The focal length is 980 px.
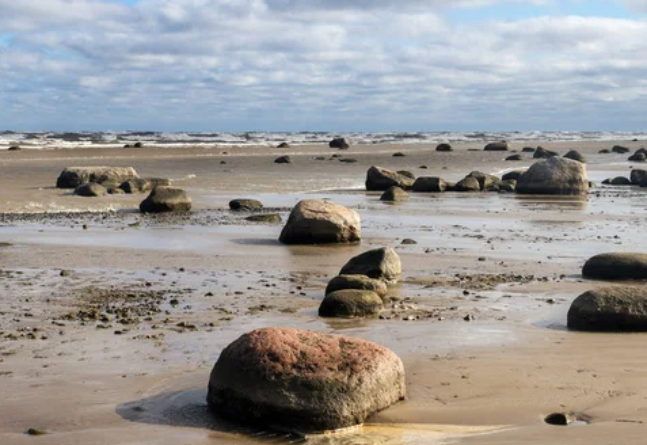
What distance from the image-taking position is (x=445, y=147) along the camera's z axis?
209 ft

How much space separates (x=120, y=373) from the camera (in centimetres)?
729

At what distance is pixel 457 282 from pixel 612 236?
6015mm

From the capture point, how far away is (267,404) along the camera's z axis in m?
6.09

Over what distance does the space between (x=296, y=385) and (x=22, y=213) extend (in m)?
15.7

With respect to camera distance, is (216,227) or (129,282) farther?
(216,227)

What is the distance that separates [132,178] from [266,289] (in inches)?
672

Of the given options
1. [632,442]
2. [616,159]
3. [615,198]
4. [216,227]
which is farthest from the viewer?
[616,159]

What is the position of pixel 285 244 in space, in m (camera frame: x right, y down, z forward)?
(-0.59, 0.35, 15.41)

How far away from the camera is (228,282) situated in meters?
11.7

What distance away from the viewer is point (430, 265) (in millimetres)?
13162

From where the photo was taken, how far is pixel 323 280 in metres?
12.0

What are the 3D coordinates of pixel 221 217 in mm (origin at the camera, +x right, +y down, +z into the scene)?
(-2059, -96, 19892)

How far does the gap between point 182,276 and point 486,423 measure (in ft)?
21.9

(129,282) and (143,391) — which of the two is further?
(129,282)

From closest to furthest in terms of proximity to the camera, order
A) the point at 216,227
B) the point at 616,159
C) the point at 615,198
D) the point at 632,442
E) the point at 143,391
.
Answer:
the point at 632,442, the point at 143,391, the point at 216,227, the point at 615,198, the point at 616,159

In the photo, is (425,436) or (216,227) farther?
(216,227)

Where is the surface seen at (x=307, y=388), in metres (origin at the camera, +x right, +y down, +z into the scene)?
(-0.10, 1.02, 6.07)

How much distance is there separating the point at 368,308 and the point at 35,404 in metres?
3.89

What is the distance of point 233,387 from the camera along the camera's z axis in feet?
20.5

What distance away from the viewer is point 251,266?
43.0 ft

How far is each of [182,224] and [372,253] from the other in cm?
786

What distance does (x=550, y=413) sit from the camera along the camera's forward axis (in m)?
6.35
